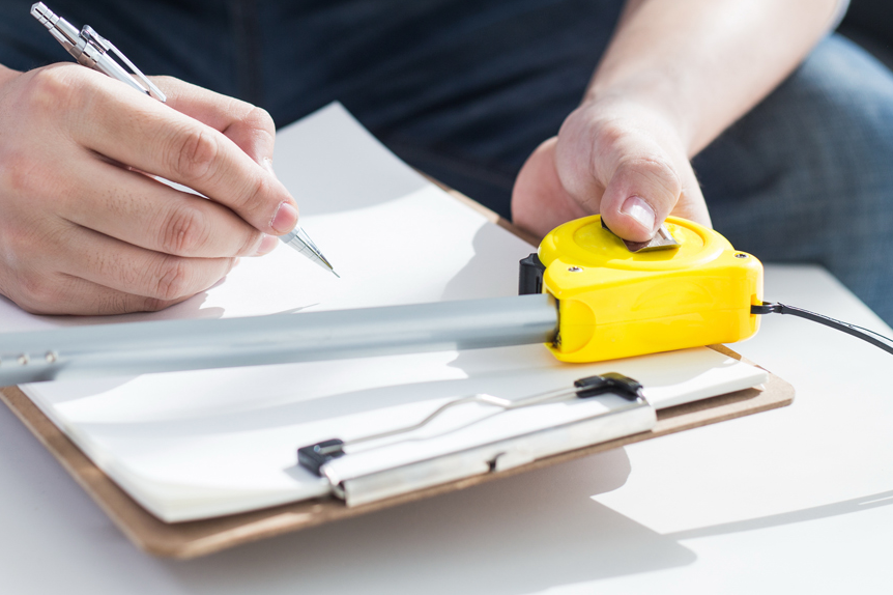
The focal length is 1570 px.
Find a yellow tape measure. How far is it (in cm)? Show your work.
Pixel: (646, 290)
Edges: (545, 289), (759, 292)
Span in pixels = sqrt((759 - 545)^2 + (292 - 289)^2) = 214 px
Real span: about 8.0 cm
Distance from the camera = focal length * real span / span in pixels = 1570 * 8.0 / 214 = 58.7 cm
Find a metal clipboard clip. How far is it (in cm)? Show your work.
Pixel: (482, 438)
Edges: (311, 473), (646, 401)
Span in pixels = sqrt((646 - 311)^2 + (473 - 401)^2) = 343 px
Real span: about 11.6 cm
Distance from the camera = focal length * real span / span in pixels = 1570 * 11.6 / 343 = 53.1 cm
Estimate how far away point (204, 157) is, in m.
0.575
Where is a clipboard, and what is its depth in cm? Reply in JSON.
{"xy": [292, 513], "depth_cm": 50.8}
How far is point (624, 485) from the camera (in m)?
0.583
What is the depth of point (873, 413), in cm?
63.8
